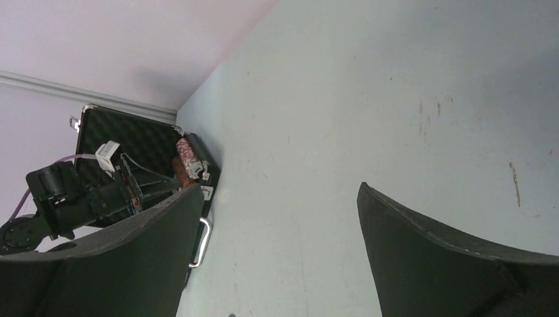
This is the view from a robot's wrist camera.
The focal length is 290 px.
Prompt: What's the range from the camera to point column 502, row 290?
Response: 55mm

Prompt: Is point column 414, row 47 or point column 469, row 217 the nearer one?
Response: Point column 469, row 217

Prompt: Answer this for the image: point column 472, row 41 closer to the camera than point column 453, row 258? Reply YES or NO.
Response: NO

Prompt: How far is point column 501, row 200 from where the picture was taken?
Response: 167mm

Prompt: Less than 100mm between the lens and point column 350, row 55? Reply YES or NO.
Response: NO

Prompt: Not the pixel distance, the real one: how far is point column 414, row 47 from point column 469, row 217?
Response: 138mm

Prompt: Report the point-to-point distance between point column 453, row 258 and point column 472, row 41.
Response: 186mm

